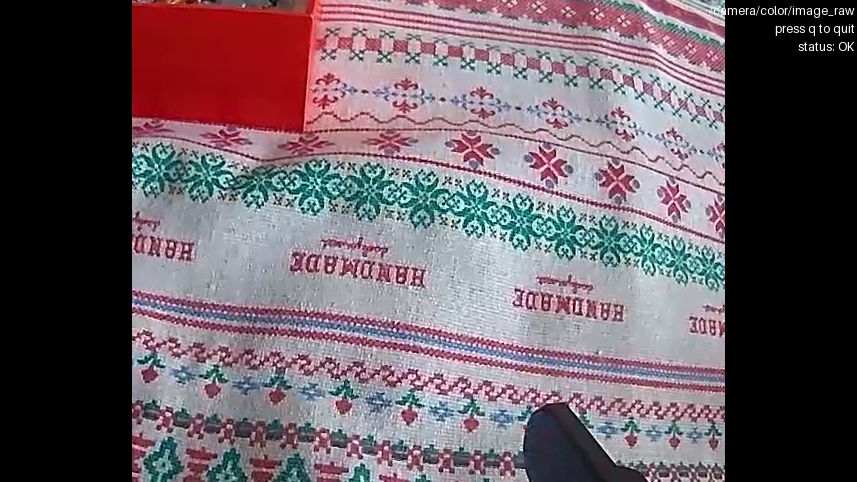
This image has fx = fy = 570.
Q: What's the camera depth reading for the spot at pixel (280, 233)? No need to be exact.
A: about 171 mm
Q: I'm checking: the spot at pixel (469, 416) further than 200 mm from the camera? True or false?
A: false
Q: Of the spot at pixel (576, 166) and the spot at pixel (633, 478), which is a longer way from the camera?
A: the spot at pixel (576, 166)
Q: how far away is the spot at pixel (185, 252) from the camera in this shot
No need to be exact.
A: about 164 mm
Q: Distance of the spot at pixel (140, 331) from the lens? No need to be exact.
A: about 151 mm
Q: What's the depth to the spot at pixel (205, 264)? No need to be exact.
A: about 165 mm
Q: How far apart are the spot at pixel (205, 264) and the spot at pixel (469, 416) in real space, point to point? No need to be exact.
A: about 93 mm
